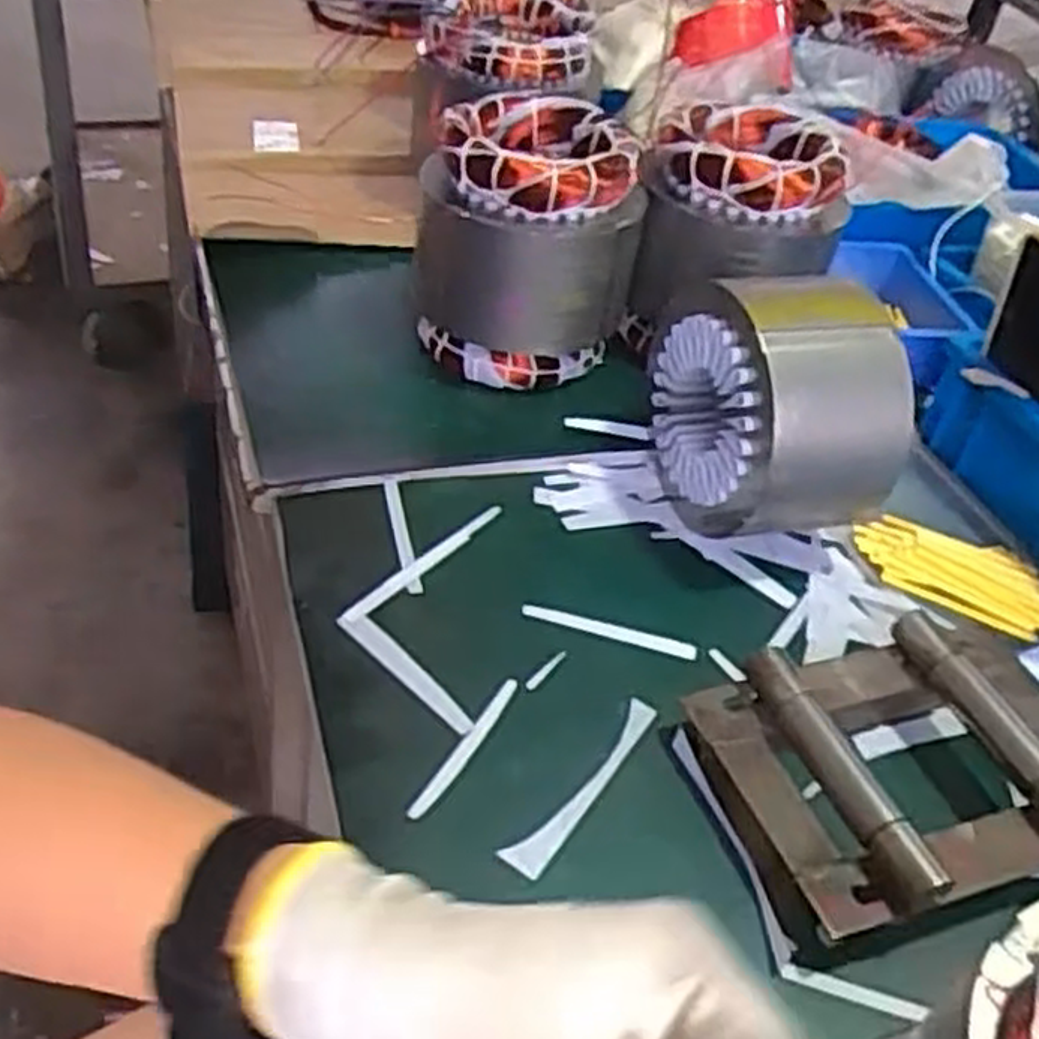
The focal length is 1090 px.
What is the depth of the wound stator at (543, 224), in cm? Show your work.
Opposite edges: (524, 91), (524, 391)
True size ≈ 20.7 cm
Apparent size = 391 − 91 = 300 px
Distance = focal length × true size ÷ apparent size = 1090 × 20.7 ÷ 300 = 75.2 cm
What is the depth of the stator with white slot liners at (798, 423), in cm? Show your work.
Opposite edges: (650, 406), (914, 406)
True size ≈ 15.9 cm
Apparent size = 914 − 650 = 264 px
Distance = focal length × true size ÷ apparent size = 1090 × 15.9 ÷ 264 = 65.6 cm
